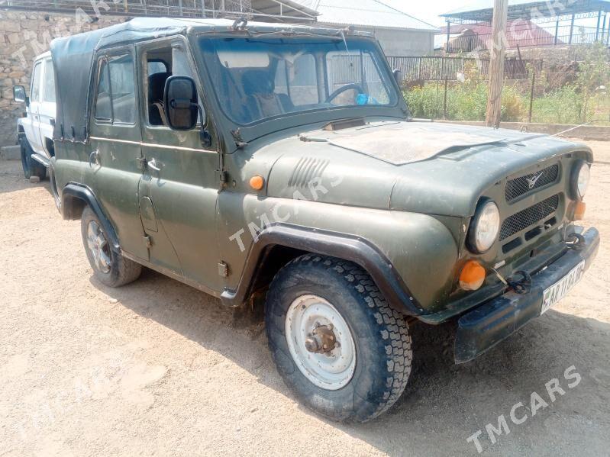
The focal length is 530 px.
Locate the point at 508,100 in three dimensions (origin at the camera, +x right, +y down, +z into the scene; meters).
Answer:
(5.22, -3.28, 13.47)

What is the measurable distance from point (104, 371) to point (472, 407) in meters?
2.38

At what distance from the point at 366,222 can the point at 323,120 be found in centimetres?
123

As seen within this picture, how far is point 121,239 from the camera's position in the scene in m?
4.30

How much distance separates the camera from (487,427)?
2822 millimetres

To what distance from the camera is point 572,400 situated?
2.99 m

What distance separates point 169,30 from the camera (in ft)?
11.0

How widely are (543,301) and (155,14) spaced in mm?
14591

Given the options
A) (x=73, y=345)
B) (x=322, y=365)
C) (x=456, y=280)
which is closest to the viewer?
(x=456, y=280)

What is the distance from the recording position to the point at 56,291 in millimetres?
4930

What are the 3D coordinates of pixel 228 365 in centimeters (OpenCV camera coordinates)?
(-52, 93, 356)

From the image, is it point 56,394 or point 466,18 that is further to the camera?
point 466,18

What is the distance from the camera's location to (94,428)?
3.00 m

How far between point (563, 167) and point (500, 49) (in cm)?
577

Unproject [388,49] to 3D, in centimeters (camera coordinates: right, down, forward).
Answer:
(458, -979, 2873)

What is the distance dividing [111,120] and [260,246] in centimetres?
197

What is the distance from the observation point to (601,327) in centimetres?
372

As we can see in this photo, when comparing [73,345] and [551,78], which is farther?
[551,78]

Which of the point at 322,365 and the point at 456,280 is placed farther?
the point at 322,365

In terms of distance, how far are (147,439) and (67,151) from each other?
297 cm

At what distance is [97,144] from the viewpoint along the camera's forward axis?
169 inches

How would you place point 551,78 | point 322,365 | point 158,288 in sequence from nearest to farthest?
point 322,365, point 158,288, point 551,78

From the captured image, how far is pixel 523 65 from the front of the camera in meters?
17.0
